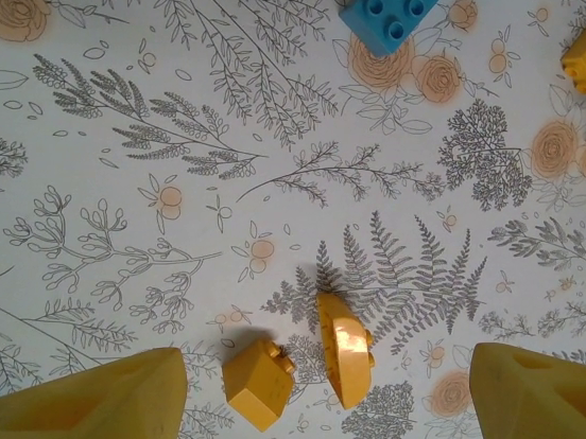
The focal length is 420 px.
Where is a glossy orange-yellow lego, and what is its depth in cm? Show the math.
Pixel: (348, 341)
Edge pixels: (342, 301), (356, 404)
Span in pixels = √((356 - 342)² + (404 - 301)²) = 104 px
Actual span ≈ 6.2 cm
Distance from the camera = focal length · actual span / span in pixels = 420 · 6.2 / 104 = 25.0 cm
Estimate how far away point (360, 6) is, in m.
0.202
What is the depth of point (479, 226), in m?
0.282
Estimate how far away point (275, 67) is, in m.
0.215
